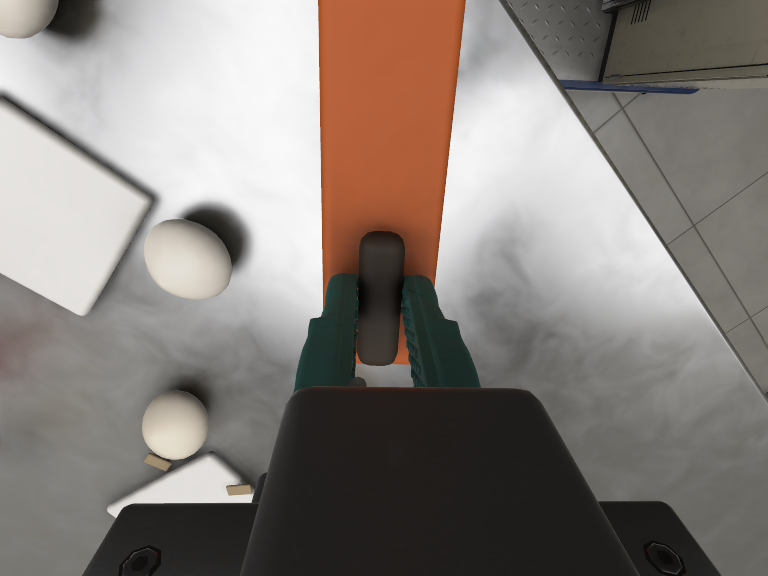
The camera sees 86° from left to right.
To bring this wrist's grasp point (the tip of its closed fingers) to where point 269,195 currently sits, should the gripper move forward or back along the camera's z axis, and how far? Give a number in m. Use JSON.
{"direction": "forward", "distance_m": 0.152}

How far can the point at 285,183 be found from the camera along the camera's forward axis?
0.318 metres

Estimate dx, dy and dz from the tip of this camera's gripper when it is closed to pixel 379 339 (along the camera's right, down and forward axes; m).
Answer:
(0.000, 0.019, 0.001)

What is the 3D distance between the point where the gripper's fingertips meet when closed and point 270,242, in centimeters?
19.6

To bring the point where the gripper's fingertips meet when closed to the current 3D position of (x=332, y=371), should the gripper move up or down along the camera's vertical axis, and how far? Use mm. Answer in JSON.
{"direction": "down", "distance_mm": 19}

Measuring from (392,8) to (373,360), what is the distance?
130 mm

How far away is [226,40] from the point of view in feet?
0.906

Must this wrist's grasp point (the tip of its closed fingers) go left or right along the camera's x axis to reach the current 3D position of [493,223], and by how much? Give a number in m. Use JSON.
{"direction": "right", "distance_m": 0.092}

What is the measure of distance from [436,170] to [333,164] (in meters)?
0.040

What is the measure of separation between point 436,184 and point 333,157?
41 mm

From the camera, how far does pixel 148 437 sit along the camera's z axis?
35.9cm

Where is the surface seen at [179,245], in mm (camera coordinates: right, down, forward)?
(-142, -30, 284)

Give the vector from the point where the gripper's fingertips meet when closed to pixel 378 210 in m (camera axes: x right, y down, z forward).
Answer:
(-0.001, -0.033, -0.004)

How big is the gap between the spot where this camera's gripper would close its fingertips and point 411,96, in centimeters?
7.5

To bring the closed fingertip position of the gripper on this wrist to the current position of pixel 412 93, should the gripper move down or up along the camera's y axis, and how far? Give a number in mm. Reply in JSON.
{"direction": "up", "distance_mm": 72}

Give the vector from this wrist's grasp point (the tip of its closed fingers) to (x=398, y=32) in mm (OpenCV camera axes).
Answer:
(7, -89, -30)

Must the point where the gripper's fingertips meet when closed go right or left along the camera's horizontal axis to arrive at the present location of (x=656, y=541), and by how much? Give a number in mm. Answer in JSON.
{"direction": "right", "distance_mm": 39}

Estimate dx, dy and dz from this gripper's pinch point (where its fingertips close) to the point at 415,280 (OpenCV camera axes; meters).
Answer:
(0.014, -0.005, -0.010)

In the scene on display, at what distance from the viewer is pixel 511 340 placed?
0.388m

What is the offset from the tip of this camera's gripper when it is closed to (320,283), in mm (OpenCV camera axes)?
(-53, -6, 186)
